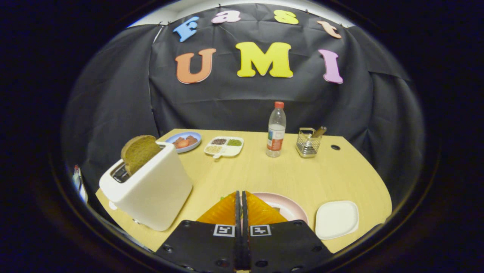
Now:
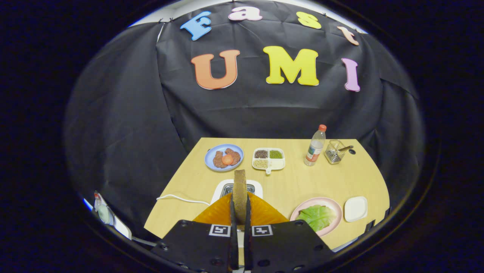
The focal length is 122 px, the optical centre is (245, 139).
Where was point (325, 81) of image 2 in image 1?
[301, 73]
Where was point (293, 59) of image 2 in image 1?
[264, 52]
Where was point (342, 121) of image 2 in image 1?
[325, 117]
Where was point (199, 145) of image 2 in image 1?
[168, 134]
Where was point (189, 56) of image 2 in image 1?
[174, 55]
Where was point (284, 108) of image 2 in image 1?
[255, 100]
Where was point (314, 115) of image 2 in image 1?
[290, 108]
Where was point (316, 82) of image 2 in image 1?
[289, 74]
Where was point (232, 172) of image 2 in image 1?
[181, 155]
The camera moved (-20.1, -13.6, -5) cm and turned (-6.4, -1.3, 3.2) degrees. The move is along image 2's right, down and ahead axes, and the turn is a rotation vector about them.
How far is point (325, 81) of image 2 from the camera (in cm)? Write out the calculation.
In image 1: (301, 73)
Lens distortion: too large to triangulate
Estimated depth ≈ 61.4 cm
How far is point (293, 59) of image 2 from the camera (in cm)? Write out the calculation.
In image 1: (264, 52)
Lens distortion: too large to triangulate
Estimated depth ≈ 57.2 cm
